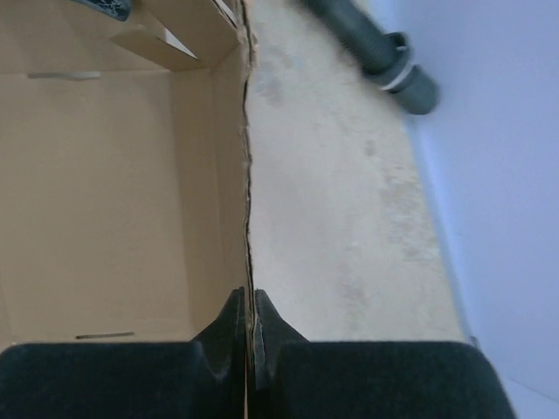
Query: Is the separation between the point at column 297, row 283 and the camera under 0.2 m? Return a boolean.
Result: False
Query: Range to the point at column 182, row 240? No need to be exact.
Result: 0.39 m
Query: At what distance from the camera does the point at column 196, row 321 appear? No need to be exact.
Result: 0.41 m
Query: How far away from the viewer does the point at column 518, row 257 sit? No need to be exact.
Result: 0.56 m
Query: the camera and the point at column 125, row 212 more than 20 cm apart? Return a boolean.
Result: True
